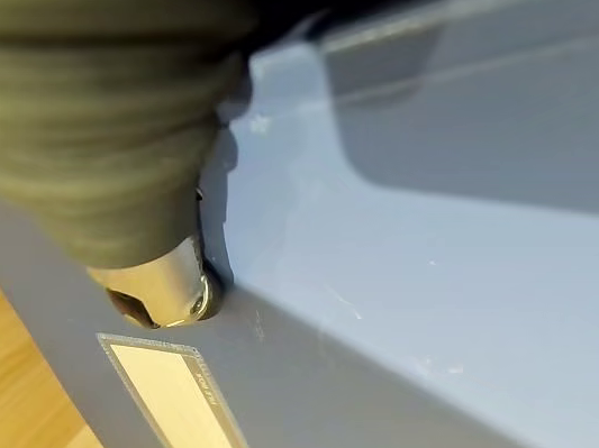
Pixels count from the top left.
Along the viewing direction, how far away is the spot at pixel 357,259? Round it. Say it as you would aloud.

eight centimetres

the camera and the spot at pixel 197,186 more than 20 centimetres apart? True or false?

false

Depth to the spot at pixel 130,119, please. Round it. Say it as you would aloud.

six centimetres

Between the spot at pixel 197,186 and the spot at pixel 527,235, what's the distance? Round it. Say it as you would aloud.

seven centimetres

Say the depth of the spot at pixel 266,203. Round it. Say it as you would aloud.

eight centimetres

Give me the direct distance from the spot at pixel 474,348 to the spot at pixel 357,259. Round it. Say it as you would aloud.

three centimetres

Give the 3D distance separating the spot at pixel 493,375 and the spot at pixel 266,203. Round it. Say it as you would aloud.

six centimetres

